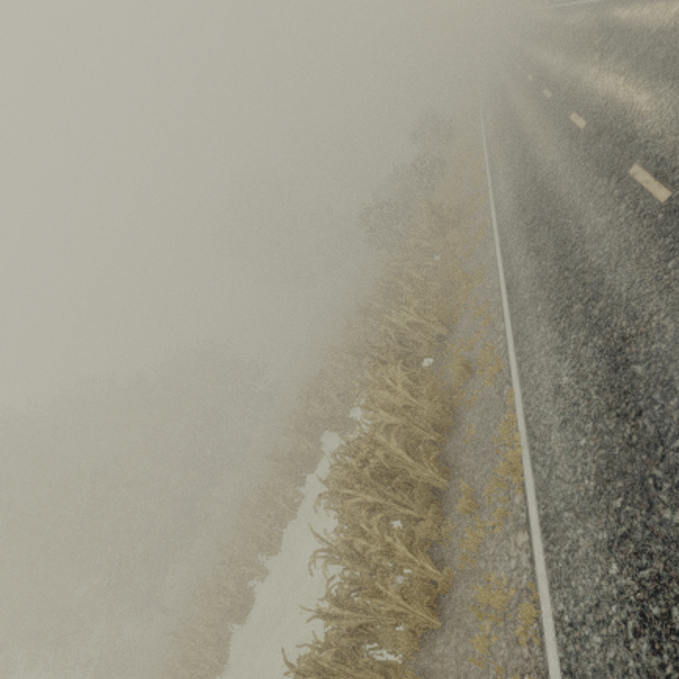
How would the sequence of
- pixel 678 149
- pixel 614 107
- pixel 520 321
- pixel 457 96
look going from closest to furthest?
pixel 678 149 < pixel 520 321 < pixel 614 107 < pixel 457 96

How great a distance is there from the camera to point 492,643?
6225mm

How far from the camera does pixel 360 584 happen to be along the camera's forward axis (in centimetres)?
1010

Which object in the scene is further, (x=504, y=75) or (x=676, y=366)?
(x=504, y=75)

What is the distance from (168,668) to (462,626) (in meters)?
18.2

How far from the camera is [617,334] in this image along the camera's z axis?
640 centimetres

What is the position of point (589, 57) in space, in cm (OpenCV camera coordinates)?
(779, -882, 1436)

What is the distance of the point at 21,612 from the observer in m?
34.8

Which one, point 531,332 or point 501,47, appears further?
point 501,47

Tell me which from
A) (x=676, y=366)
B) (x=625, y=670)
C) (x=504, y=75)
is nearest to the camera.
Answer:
(x=625, y=670)

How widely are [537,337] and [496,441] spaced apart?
6.25 feet

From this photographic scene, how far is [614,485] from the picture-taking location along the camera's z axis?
5.29 m

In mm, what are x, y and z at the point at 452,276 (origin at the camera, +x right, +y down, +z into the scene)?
(3621, -2071, 15608)

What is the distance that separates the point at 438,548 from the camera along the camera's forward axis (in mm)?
8532

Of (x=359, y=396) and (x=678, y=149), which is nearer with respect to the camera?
(x=678, y=149)

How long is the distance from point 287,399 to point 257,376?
17.6 feet

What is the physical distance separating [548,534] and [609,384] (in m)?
1.91
